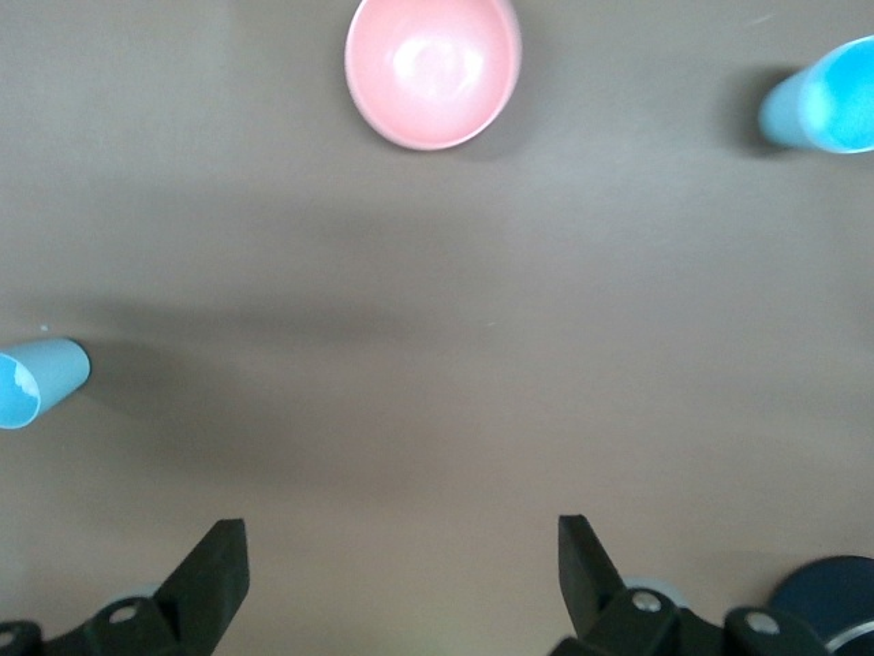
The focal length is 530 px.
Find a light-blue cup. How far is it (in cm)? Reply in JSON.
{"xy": [41, 372], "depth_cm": 49.9}
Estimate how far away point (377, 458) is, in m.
0.567
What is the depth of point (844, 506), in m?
0.536
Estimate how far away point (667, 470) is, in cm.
54.2
